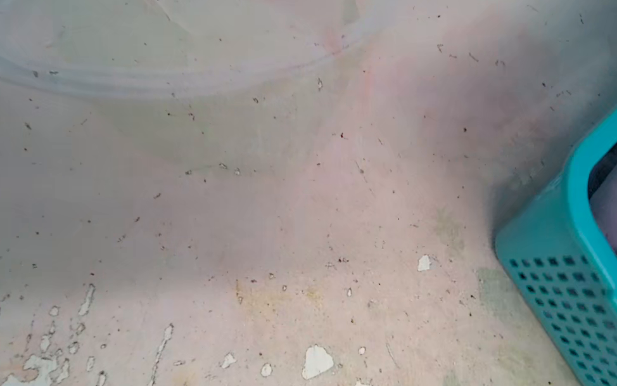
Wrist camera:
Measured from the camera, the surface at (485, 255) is 31.2 centimeters away.
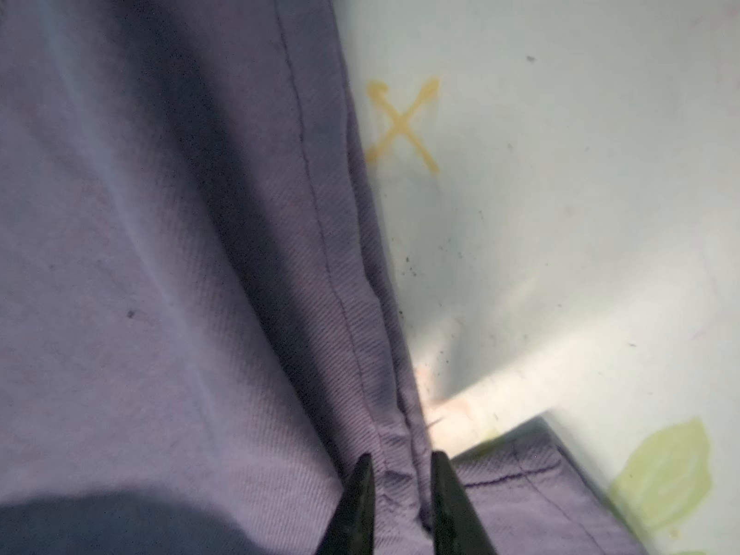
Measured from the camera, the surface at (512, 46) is 7.5 centimeters away.
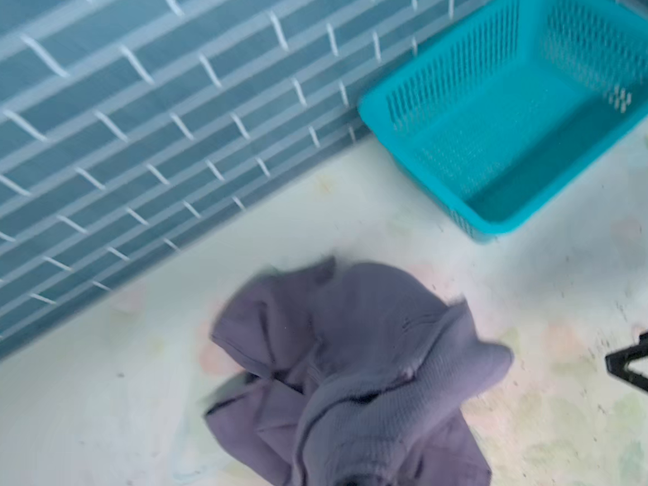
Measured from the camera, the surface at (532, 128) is 56.1 centimeters away.
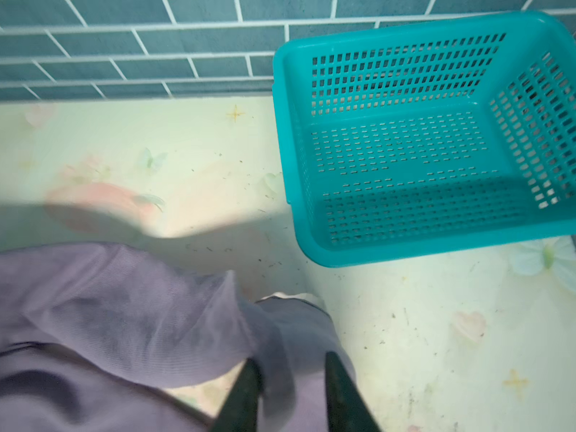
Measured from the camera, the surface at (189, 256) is 32.0 centimeters away.
